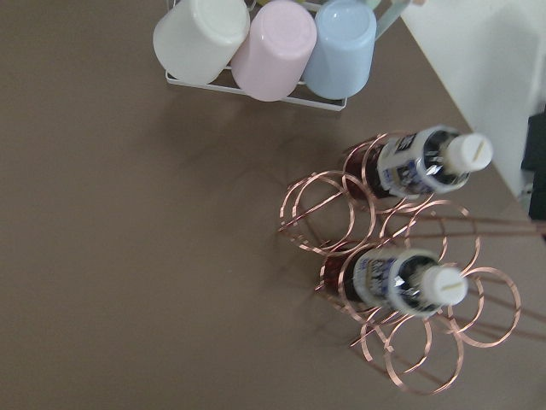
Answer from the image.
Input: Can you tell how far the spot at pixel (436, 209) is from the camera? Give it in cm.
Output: Approx. 56.6 centimetres.
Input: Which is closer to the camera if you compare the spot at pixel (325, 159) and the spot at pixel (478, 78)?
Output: The spot at pixel (325, 159).
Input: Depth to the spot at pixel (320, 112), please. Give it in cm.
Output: Approx. 52.6 centimetres.
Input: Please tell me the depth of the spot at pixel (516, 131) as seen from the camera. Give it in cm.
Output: Approx. 71.8 centimetres.
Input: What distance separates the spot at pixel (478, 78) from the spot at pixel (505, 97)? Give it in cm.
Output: Approx. 6.5 centimetres.
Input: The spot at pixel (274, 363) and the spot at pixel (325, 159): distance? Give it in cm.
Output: Approx. 27.3 centimetres.
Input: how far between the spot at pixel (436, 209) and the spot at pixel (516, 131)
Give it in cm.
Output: Approx. 29.4 centimetres.
